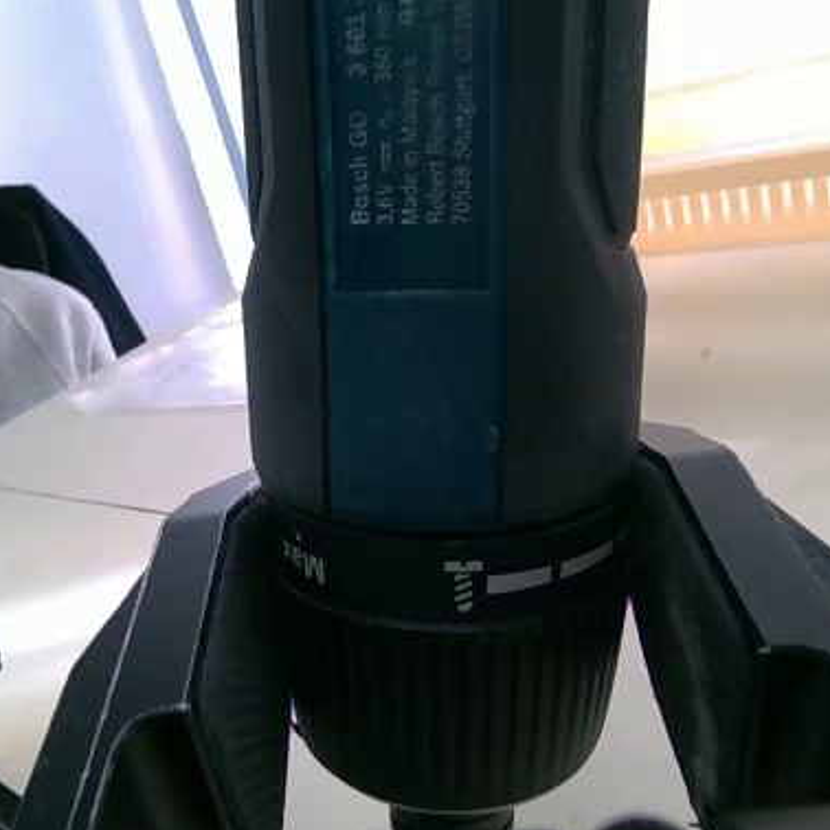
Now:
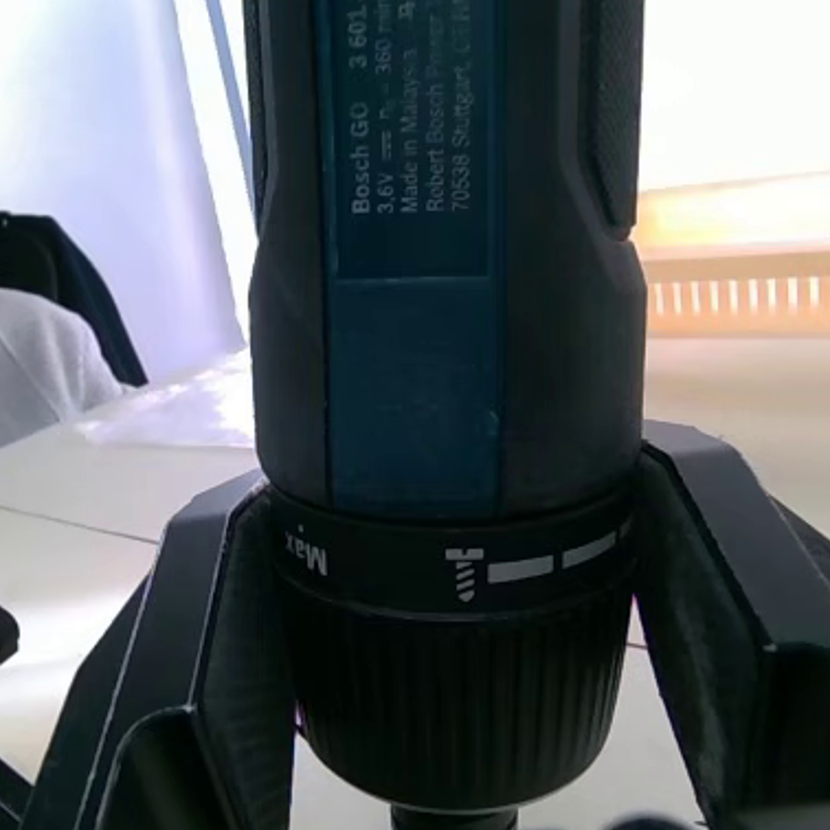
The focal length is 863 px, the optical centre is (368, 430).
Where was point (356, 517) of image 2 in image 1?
moved
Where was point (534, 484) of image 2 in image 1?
moved
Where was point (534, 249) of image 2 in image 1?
moved
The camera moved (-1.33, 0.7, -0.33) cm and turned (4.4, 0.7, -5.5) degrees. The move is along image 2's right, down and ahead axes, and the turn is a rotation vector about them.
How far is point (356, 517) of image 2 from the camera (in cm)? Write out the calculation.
In image 1: it moved, so can't triangulate
Depth by eye ≈ 7.4 cm
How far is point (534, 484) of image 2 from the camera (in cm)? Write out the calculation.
In image 1: it moved, so can't triangulate
Depth by eye ≈ 7.2 cm
